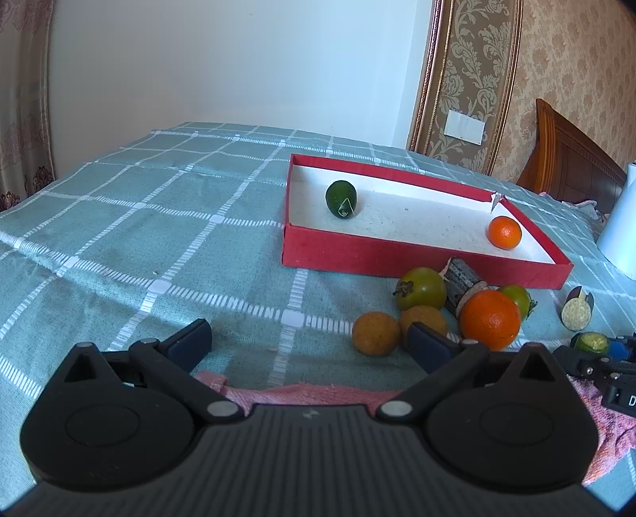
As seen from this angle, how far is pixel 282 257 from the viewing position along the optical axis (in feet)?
0.734

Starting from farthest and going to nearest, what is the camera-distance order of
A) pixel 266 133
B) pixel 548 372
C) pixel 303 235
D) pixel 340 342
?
pixel 266 133 → pixel 303 235 → pixel 340 342 → pixel 548 372

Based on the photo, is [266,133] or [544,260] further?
[266,133]

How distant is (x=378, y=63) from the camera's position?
76.7 cm

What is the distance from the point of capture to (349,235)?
0.202 m

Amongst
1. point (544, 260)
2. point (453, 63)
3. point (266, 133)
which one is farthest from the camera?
point (453, 63)

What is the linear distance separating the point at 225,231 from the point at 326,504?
230 mm

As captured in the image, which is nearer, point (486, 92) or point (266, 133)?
point (266, 133)

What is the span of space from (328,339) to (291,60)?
0.830 metres

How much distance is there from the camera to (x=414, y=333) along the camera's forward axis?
127 millimetres

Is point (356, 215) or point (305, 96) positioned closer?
point (356, 215)

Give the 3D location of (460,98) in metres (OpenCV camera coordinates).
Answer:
(0.491, -0.498, 0.778)

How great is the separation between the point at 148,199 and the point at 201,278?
149 mm

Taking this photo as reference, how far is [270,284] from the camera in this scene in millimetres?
195

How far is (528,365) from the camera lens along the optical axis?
0.073 meters

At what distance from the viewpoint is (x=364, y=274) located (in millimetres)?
220

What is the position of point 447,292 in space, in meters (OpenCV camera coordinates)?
(0.095, 0.028, 0.188)

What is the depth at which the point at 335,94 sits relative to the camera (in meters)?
0.806

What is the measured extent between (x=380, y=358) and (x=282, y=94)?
824 mm

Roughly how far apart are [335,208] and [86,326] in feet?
0.753

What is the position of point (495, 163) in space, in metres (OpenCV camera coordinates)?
(0.753, -0.357, 0.989)

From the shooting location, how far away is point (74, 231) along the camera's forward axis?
0.679 feet

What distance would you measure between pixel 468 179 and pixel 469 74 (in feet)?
1.623
